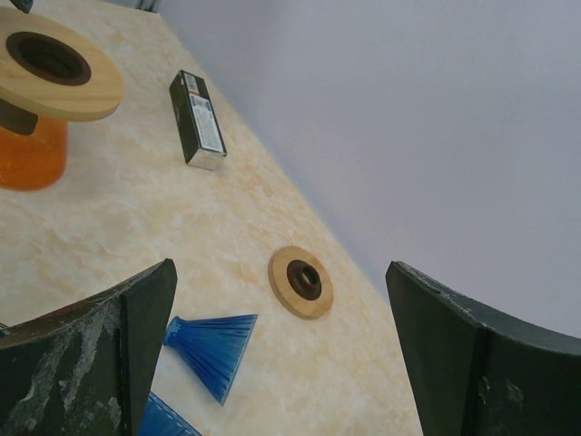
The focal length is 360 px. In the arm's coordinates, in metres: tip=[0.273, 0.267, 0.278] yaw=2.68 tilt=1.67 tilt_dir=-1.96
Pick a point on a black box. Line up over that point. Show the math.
Black box: at (201, 135)
Where the gripper would land: (90, 429)
Error right in the picture ≈ -0.007 m, after correcting for the viewing angle (in raw pixels, the point is right of the landing spot)
Error up in the picture ≈ 0.389 m
Picture right, in the arm's axes = (cos(yaw), sin(yaw)) = (cos(2.68), sin(2.68)) = (-0.895, 0.445)
Picture up, in the arm's axes = (-sin(yaw), cos(yaw)) = (-0.445, -0.895)
Move = error right · picture right + error up · picture up = -0.007 · (-0.895, 0.445) + 0.389 · (-0.445, -0.895) = (-0.167, -0.351) m
Target = tip + move = (0.273, 0.267) + (-0.167, -0.351) = (0.106, -0.084) m
Length of the move = √((-0.167)² + (-0.351)²) = 0.389 m
Lined up to begin with (within 0.02 m)? 0.389 ≥ 0.02, so no
